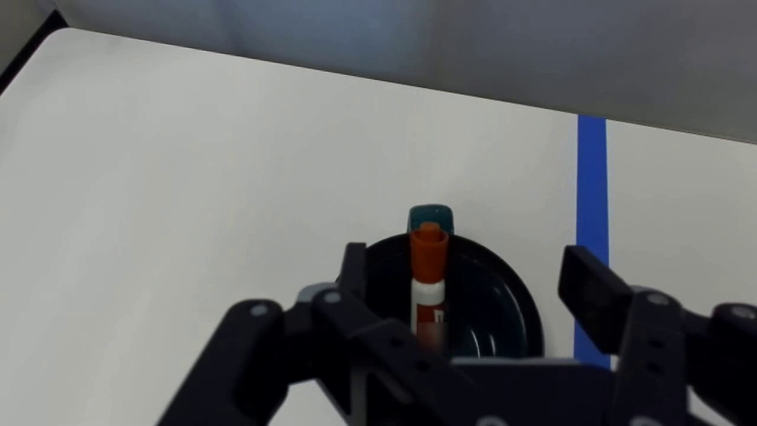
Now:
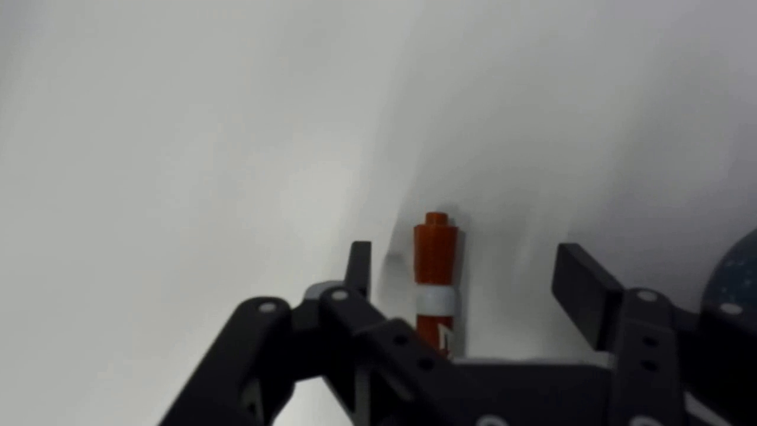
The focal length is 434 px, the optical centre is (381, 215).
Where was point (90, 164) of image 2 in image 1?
[5, 286]
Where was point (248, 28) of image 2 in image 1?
[131, 195]
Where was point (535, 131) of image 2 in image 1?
[303, 244]
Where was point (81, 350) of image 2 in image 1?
out of view
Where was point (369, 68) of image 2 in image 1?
[207, 215]
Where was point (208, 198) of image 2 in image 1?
[92, 301]
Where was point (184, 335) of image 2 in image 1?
[61, 399]
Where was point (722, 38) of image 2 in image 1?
[397, 191]
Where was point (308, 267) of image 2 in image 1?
[158, 339]
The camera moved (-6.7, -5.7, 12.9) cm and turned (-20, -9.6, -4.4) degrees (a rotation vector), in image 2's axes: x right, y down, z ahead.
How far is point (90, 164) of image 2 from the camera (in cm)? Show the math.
In image 1: (5, 286)
Lens distortion: small
Corrected for the turn = (5, 286) rotated by (20, 9.6, 4.4) degrees = (115, 110)
Parallax in y = 110 - 164 = -54 px
Pixels from centre = 110 - 215 = -105 px
Depth = (focal length * move down - pixels from centre * move ahead) / parallax = (434 * (-5.7) - (-105) * 12.9) / (-54) = (-2473.8 - (-1354.5)) / (-54) = -1119.3 / (-54) = 20.7 cm
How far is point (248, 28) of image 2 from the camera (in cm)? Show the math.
In image 1: (131, 195)
Lens distortion: small
Corrected for the turn = (131, 195) rotated by (20, 9.6, 4.4) degrees = (212, 25)
Parallax in x = 212 - 248 = -36 px
Pixels from centre = 212 - 381 = -169 px
Depth = (focal length * move right - pixels from centre * move ahead) / parallax = (434 * (-6.7) - (-169) * 12.9) / (-36) = (-2907.8 - (-2180.1)) / (-36) = -727.7 / (-36) = 20.2 cm
